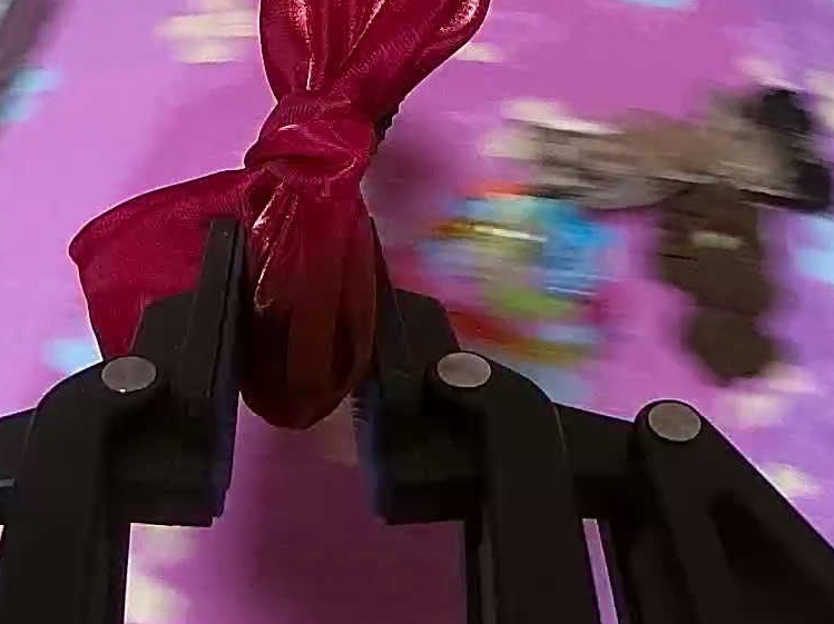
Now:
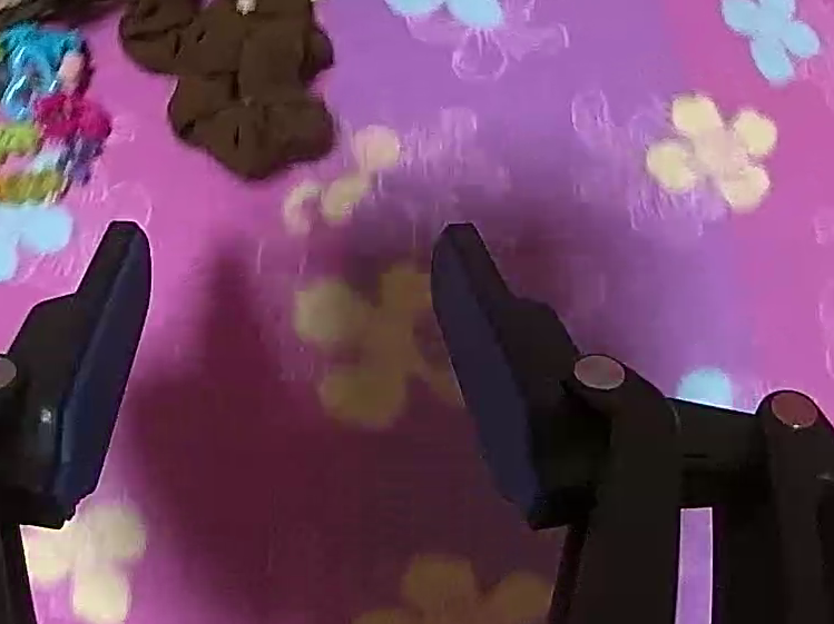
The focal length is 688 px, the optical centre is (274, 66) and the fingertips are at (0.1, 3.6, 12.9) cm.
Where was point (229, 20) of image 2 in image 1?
[718, 253]
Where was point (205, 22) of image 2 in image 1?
[698, 249]
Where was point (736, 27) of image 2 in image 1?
out of view
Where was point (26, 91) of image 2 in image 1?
[571, 272]
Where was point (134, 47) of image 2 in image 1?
[666, 262]
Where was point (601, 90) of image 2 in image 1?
out of view
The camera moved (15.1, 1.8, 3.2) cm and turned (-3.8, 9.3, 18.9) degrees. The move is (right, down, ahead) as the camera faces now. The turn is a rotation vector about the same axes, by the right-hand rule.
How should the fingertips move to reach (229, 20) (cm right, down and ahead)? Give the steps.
In image 1: (718, 253)
Lens distortion: too large to triangulate
Depth by eye: about 18.8 cm
Right of the camera = (x - centre x) * depth / focal length = (229 - 274) * 18.8 / 688 = -1.2 cm
Down from the camera = (y - centre y) * depth / focal length = (20 - 66) * 18.8 / 688 = -1.3 cm
From the fingertips = (right, down, depth) - fingertips = (-1.2, -1.3, 18.8) - (0.1, 3.6, 12.9) = (-1.3, -4.9, 5.9) cm
Would closing now pinch that exact spot? no
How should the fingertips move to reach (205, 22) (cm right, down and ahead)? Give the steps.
In image 1: (698, 249)
Lens distortion: too large to triangulate
Depth by eye: about 19.1 cm
Right of the camera = (x - centre x) * depth / focal length = (205 - 274) * 19.1 / 688 = -1.9 cm
Down from the camera = (y - centre y) * depth / focal length = (22 - 66) * 19.1 / 688 = -1.2 cm
From the fingertips = (right, down, depth) - fingertips = (-1.9, -1.2, 19.1) - (0.1, 3.6, 12.9) = (-2.0, -4.8, 6.2) cm
Would closing now pinch that exact spot? no
